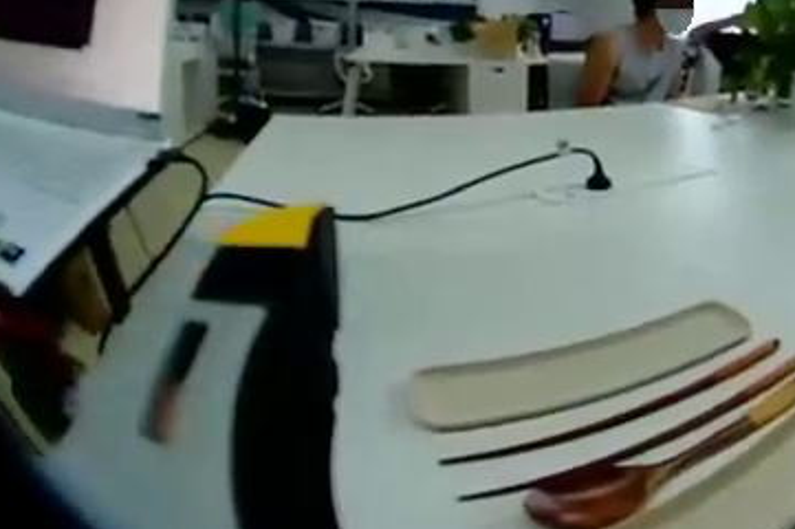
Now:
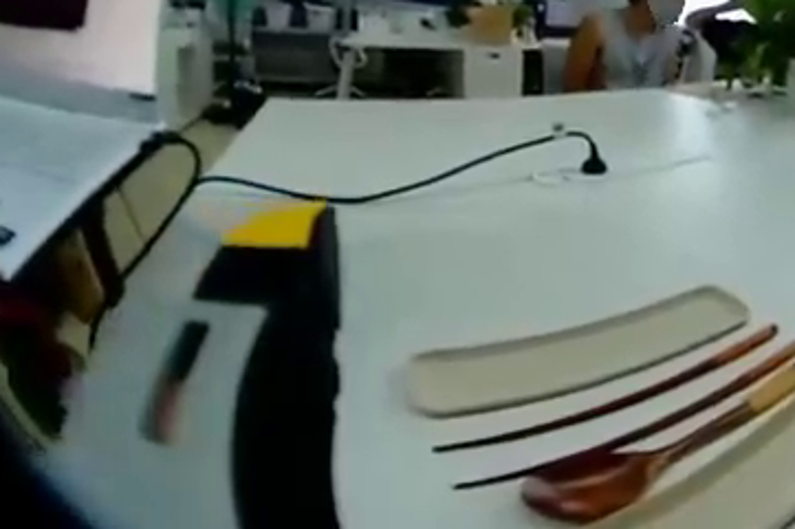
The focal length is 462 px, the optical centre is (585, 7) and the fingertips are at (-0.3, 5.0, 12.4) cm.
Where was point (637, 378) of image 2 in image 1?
[639, 393]
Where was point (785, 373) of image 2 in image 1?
[786, 387]
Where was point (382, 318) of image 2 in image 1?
[385, 332]
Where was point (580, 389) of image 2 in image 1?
[582, 404]
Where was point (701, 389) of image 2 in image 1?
[702, 403]
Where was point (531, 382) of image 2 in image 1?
[534, 397]
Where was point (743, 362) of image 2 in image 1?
[744, 377]
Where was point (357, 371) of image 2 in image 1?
[357, 378]
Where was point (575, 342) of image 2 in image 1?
[578, 358]
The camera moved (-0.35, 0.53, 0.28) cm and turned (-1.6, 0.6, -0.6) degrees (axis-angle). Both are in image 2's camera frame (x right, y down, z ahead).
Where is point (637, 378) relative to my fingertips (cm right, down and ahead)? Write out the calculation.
In image 1: (639, 393)
Lens distortion: too large to triangulate
Depth ≈ 21.5 cm
Right of the camera ≈ 3.2 cm
Down from the camera ≈ 22.8 cm
From the fingertips = (right, down, depth) - fingertips = (3.2, 22.8, 21.5) - (-0.3, 5.0, 12.4) = (3.5, 17.8, 9.1) cm
Between the fingers? no
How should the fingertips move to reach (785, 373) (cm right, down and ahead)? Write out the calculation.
In image 1: (786, 387)
Lens distortion: too large to triangulate
Depth ≈ 19.6 cm
Right of the camera ≈ 12.2 cm
Down from the camera ≈ 22.4 cm
From the fingertips = (right, down, depth) - fingertips = (12.2, 22.4, 19.6) - (-0.3, 5.0, 12.4) = (12.5, 17.4, 7.2) cm
Between the fingers? no
